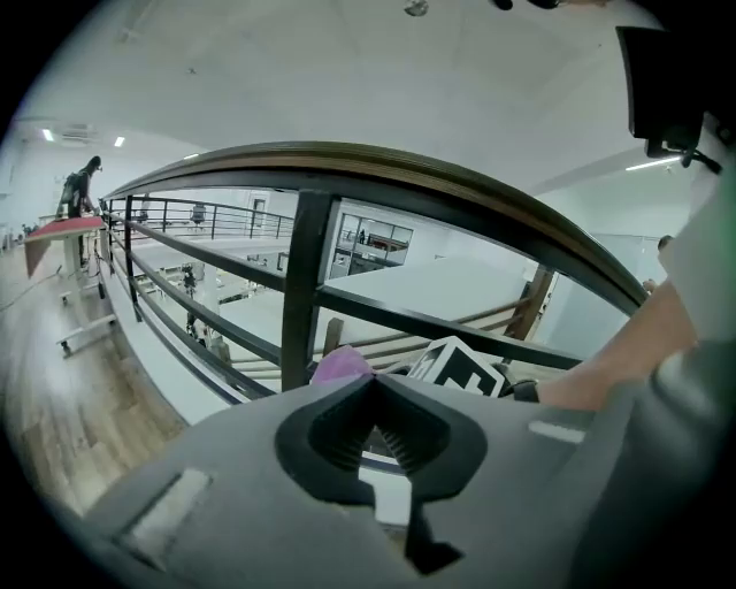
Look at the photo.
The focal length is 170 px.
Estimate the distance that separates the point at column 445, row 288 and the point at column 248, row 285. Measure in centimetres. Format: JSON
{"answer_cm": 585.9}

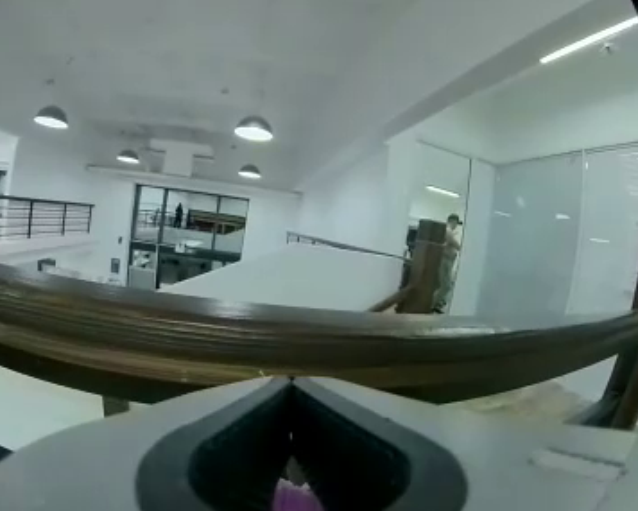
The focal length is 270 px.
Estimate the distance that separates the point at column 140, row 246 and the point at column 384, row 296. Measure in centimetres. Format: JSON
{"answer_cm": 728.9}

